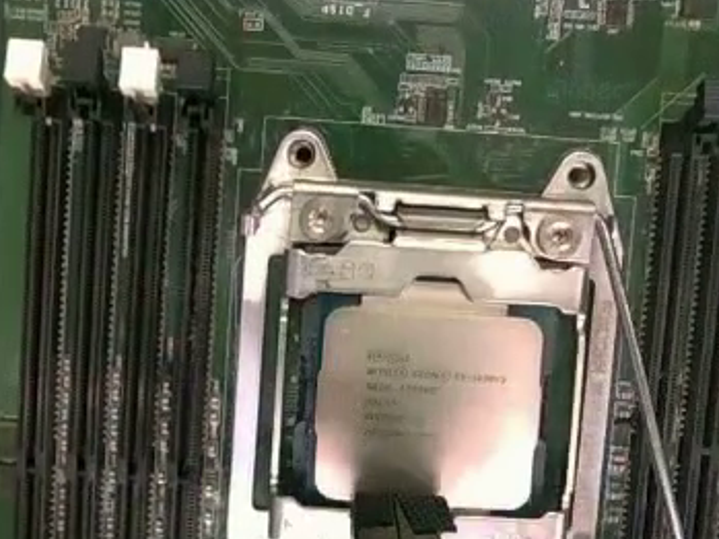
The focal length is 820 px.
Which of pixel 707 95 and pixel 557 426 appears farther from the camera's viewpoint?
pixel 557 426

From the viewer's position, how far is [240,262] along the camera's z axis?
0.17 meters

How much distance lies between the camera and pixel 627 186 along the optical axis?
16.6cm

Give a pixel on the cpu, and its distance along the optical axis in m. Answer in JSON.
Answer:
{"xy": [431, 402], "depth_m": 0.163}

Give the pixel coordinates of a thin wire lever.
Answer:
(649, 414)

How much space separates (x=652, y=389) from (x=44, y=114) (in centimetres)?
13.3

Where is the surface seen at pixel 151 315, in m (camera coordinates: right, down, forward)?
(-0.042, 0.009, 0.166)

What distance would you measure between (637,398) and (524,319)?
0.03 meters

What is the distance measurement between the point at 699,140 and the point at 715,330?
41 millimetres

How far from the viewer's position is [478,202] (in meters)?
0.16

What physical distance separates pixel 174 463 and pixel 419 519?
0.05m

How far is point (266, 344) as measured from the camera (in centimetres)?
16.7

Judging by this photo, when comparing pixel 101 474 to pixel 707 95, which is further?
pixel 101 474

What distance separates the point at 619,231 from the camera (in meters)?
0.17

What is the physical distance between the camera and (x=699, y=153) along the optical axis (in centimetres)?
15.6

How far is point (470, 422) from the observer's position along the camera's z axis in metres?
0.16

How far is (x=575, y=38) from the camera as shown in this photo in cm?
16.3

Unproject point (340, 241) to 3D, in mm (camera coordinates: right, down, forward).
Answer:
(-4, -6, 161)
